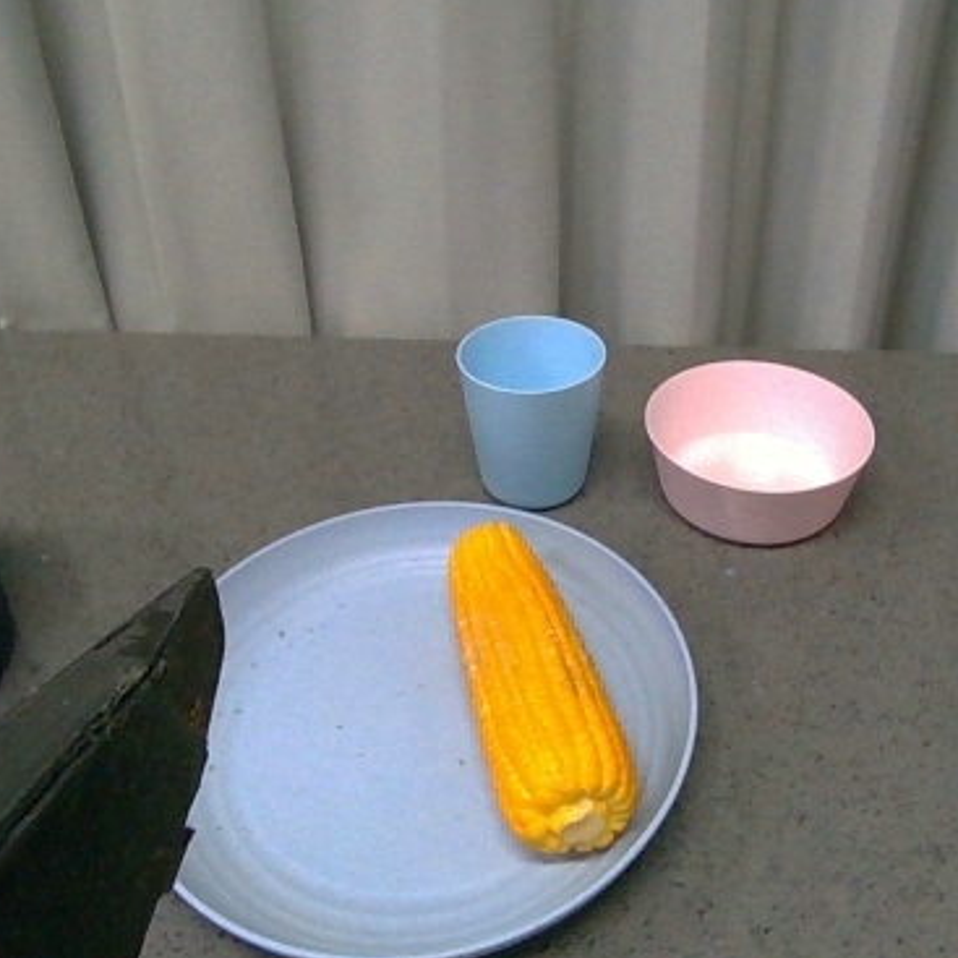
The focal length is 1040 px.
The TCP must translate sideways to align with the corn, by 0.4cm left.
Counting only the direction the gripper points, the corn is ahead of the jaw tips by 17.2cm.
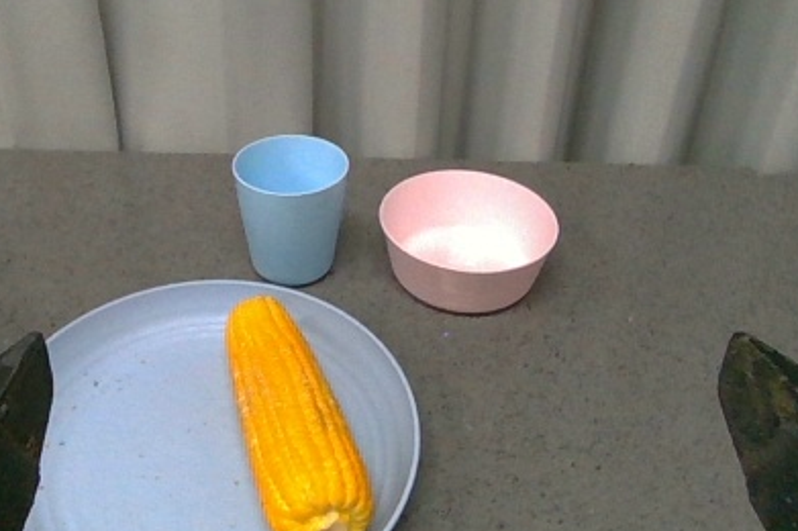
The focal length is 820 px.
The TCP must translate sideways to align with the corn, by 0.6cm left.
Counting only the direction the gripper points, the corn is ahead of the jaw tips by 17.6cm.
